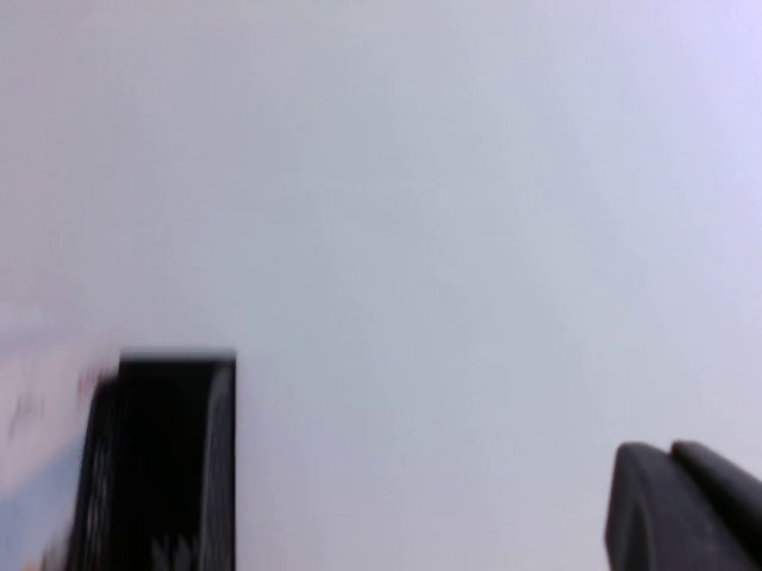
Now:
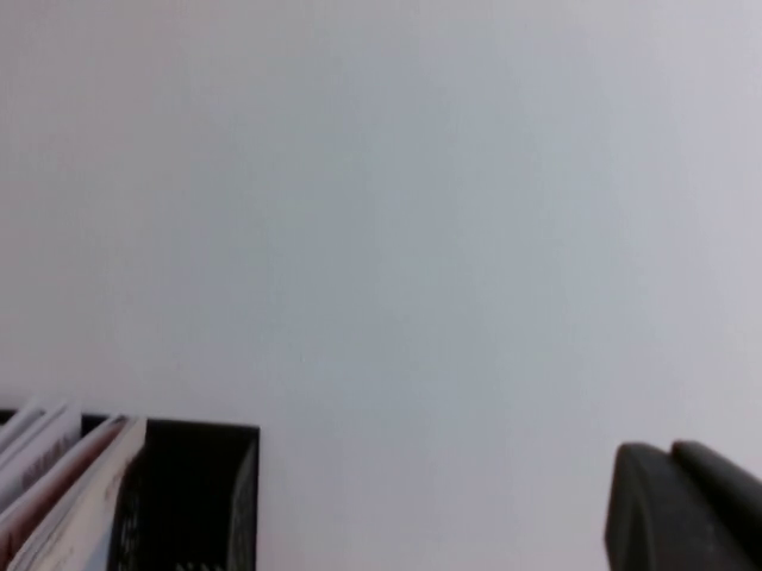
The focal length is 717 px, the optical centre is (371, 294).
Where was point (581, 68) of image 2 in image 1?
out of view
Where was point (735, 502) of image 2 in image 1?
on the gripper
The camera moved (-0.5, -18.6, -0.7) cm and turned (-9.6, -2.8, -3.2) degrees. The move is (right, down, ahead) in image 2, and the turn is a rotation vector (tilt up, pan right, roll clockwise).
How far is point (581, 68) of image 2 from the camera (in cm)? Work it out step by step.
Match in image 1: out of view, so can't triangulate
Estimated depth ≈ 53.2 cm
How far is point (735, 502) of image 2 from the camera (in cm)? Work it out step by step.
Match in image 1: it moves with the camera, so can't triangulate
Estimated depth ≈ 9.3 cm
